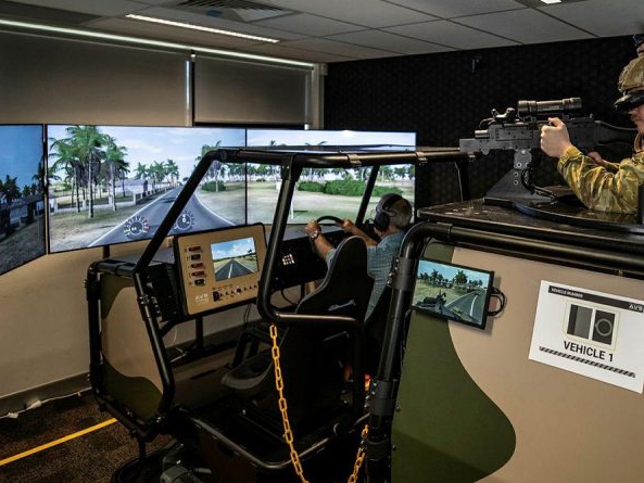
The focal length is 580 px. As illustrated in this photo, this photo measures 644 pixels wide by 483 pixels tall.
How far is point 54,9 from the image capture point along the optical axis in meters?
3.10

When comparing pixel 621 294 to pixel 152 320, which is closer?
pixel 621 294

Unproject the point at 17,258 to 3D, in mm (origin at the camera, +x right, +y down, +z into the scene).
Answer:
(-1450, 83, 2843)

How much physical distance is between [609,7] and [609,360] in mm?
2266

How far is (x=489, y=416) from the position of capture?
3.72 feet

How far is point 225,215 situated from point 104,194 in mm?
919

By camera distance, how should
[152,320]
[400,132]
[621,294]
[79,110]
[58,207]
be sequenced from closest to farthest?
[621,294] → [152,320] → [58,207] → [79,110] → [400,132]

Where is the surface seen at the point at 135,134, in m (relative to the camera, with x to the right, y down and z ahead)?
(-1.08, -0.62, 3.43)

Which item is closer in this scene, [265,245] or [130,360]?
[130,360]

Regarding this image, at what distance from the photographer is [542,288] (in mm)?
1090

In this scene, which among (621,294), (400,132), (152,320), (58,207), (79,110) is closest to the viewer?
(621,294)

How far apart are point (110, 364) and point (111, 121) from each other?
71.6 inches

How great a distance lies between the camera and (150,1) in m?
2.82

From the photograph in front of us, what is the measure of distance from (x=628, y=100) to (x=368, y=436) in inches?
40.9

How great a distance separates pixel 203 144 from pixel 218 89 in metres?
0.95

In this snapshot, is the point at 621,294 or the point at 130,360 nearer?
the point at 621,294

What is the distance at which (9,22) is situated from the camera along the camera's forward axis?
3.37m

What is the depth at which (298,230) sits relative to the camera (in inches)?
169

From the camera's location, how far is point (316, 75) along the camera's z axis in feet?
17.5

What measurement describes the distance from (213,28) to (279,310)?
83.2 inches

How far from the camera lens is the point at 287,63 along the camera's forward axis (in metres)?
5.09

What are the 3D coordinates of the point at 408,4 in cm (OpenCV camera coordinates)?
(42, -113, 275)

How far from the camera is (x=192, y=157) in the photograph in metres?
3.77
